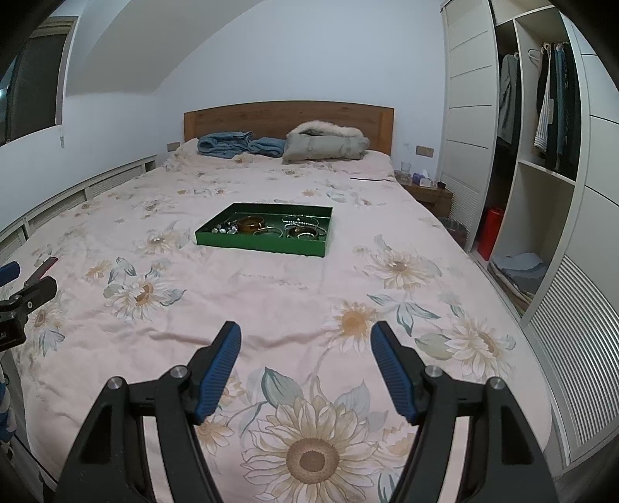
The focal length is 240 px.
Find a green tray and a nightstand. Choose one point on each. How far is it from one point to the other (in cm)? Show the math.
Green tray: at (263, 244), depth ≈ 48.7 cm
Nightstand: at (427, 193), depth ≈ 154.0 cm
Difference in the image plane ≈ 108.3 cm
Depth difference = 154.0 - 48.7 = 105.3 cm
Straight-line distance = √(difference in the image plane² + depth difference²) = √(108.3² + 105.3²) = 151.1 cm
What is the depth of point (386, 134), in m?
1.652
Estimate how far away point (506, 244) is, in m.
1.069
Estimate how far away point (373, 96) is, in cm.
154.1
